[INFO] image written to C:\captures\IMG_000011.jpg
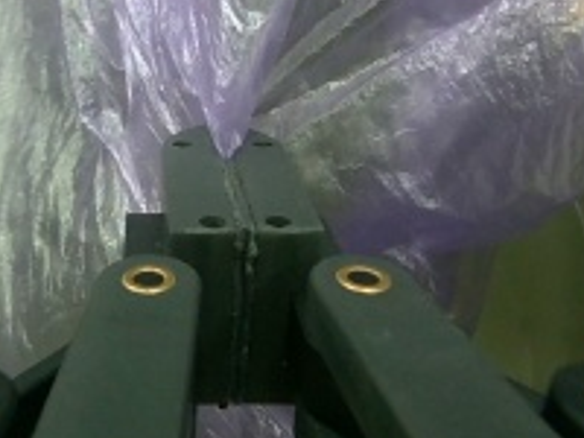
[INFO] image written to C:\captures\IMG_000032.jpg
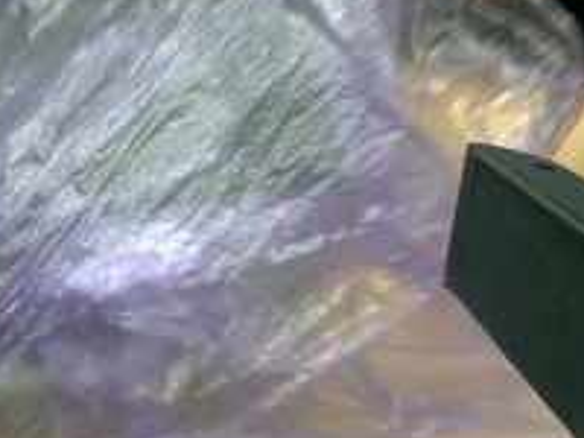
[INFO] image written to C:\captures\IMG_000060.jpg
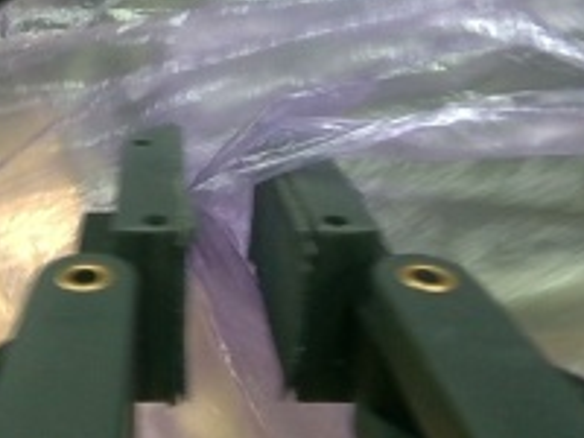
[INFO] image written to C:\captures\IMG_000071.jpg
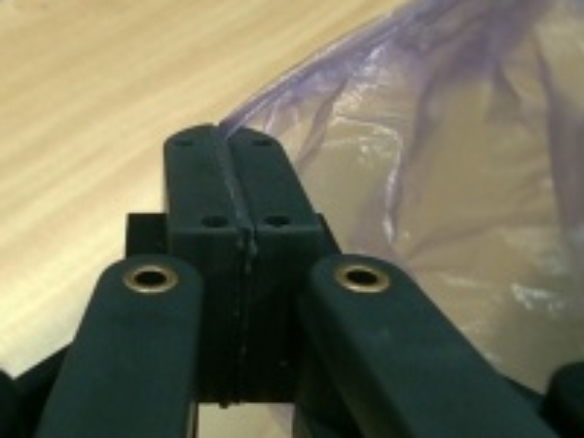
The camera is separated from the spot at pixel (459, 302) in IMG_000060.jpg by 7.4 cm.
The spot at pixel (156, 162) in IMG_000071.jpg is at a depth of 28.2 cm.
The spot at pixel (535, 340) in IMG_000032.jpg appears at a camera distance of 9.5 cm.
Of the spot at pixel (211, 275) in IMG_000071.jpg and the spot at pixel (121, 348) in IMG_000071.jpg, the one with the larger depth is the spot at pixel (211, 275) in IMG_000071.jpg.
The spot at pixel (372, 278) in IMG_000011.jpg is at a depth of 8.2 cm.
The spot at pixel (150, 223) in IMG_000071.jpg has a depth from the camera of 9.7 cm.
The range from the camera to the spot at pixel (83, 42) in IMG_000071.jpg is 32.2 cm.
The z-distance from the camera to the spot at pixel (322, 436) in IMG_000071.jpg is 8.1 cm.
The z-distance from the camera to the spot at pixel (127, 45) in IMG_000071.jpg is 32.7 cm.
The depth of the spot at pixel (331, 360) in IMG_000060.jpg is 8.6 cm.
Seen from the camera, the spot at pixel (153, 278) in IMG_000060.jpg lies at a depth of 7.8 cm.
